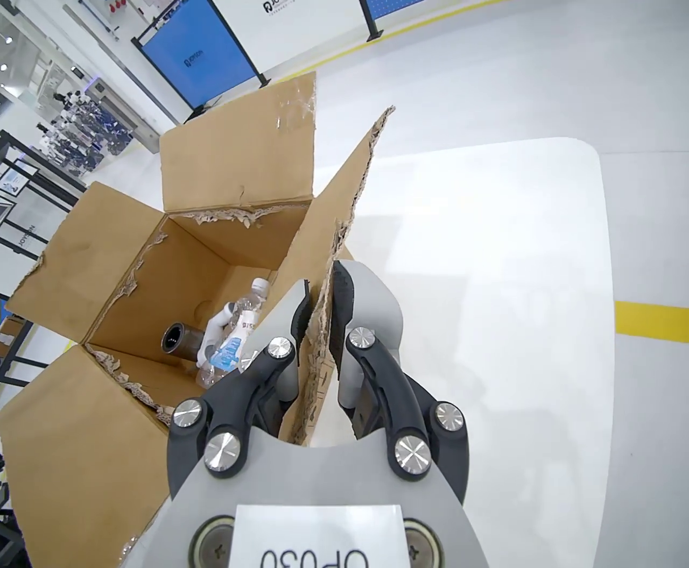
Of point column 577, row 518 and point column 461, row 235, the one farther from the camera is point column 461, row 235.
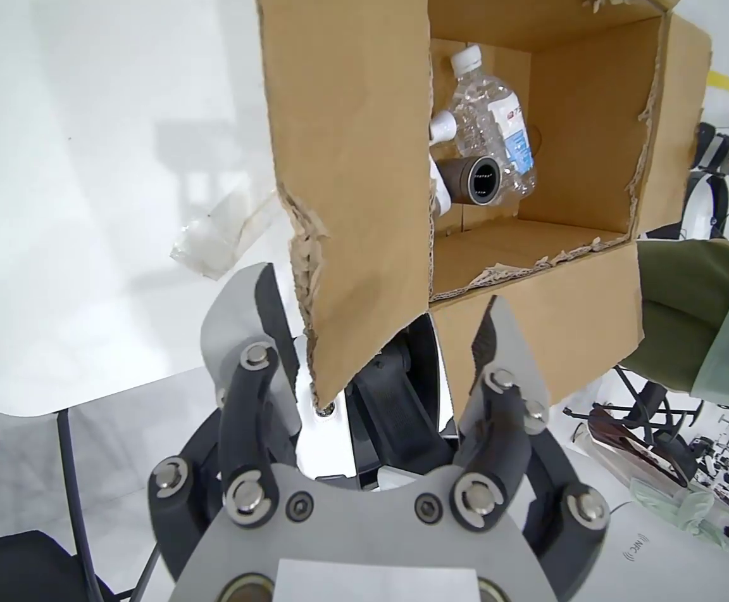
Of point column 250, row 488 and point column 443, row 342, the one farther from the camera is point column 443, row 342.
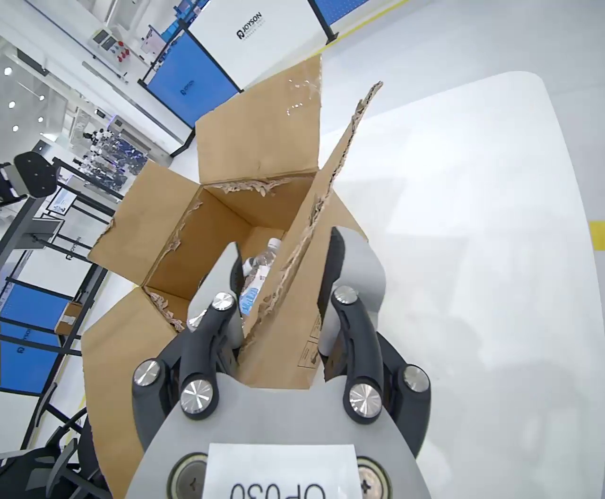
Of point column 84, row 305 and point column 507, row 158, the one farther from the camera is point column 84, row 305.
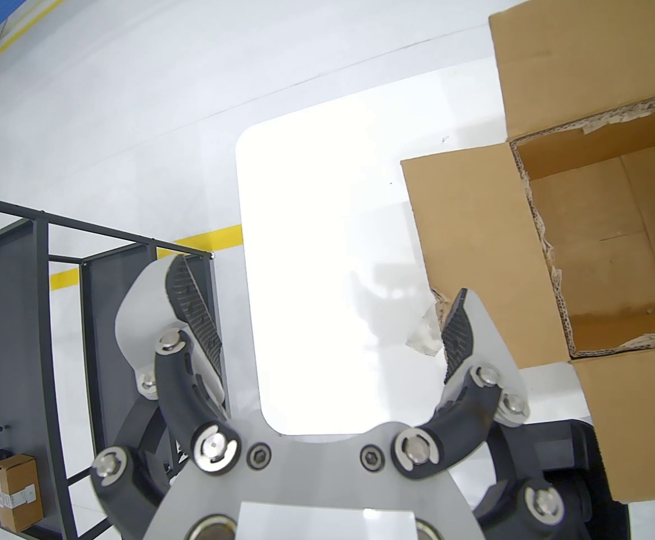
Of point column 117, row 290 and point column 277, row 196, the one farther from the camera is point column 117, row 290.
